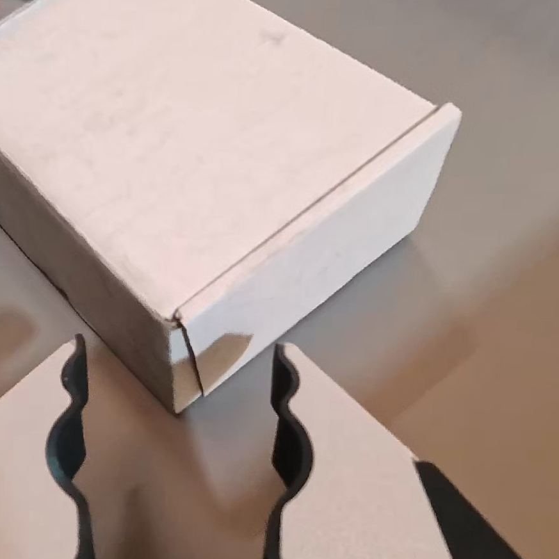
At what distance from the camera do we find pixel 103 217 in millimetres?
151

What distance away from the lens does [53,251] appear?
0.174m

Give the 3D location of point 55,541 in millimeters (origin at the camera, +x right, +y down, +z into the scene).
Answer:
(-32, 38, 64)

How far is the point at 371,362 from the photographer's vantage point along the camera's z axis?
0.612 ft

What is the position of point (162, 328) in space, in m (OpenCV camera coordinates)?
(-0.032, 0.014, 0.133)

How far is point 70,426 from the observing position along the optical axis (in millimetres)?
92

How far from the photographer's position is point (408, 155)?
16.8cm

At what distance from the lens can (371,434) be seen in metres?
0.098

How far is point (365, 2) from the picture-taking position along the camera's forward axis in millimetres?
302

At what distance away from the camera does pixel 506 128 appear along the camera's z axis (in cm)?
25.1

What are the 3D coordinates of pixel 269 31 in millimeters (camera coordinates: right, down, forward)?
(-8, -79, 198)

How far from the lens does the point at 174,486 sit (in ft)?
0.515
